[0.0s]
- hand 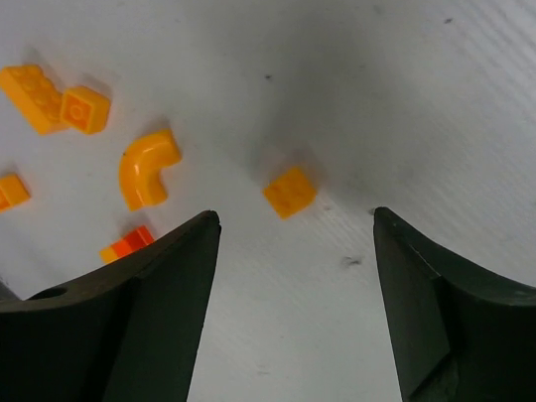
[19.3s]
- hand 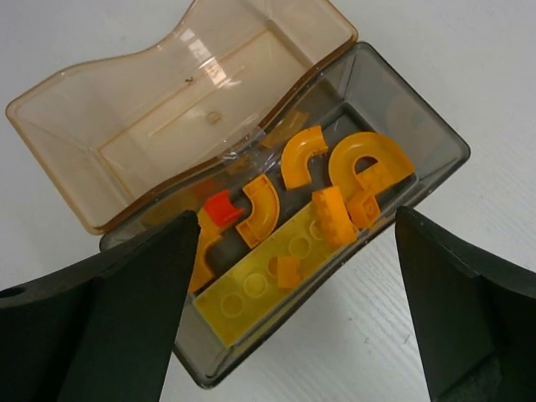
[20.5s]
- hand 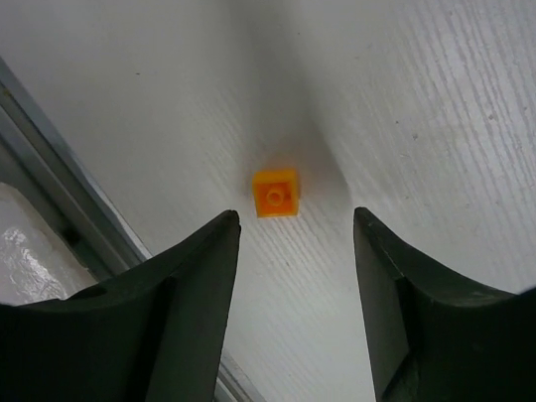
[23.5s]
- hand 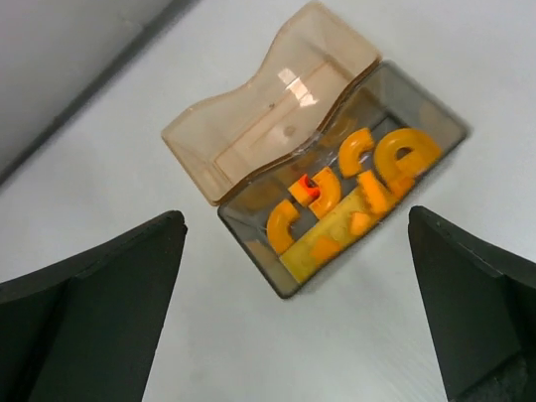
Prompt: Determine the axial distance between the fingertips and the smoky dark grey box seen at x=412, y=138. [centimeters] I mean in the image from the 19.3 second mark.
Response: Looks like 7.2 cm.

